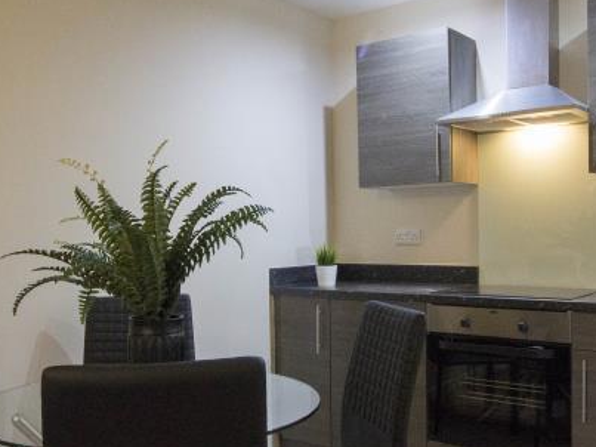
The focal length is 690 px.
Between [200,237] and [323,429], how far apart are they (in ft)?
6.92

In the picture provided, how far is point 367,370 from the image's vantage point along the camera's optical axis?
221 cm

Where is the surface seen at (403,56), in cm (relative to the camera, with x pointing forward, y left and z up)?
(377, -55, 88)

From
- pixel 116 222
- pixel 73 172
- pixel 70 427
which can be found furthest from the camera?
pixel 73 172

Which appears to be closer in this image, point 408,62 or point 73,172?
point 73,172

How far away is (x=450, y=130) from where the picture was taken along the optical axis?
3.65m

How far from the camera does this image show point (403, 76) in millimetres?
3770

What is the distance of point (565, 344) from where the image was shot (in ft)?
9.47

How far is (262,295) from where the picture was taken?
3805 mm

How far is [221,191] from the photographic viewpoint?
6.31 ft

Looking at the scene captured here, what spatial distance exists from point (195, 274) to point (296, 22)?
1.72 m

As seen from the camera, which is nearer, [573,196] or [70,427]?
[70,427]

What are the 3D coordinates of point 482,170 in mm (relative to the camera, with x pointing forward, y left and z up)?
(3846, -1004, 277)

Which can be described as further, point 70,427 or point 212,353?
point 212,353

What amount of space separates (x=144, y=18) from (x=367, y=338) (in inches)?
74.5

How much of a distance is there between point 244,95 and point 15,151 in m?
1.43

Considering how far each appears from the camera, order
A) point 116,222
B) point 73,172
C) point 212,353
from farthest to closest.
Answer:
point 212,353, point 73,172, point 116,222

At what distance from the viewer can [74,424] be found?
3.92 feet

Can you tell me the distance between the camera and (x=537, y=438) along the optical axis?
295 cm

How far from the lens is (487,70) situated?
3844mm

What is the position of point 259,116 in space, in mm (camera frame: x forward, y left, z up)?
(3866, 219, 585)

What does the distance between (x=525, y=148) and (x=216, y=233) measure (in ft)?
7.80

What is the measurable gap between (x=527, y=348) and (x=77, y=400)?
2249 mm
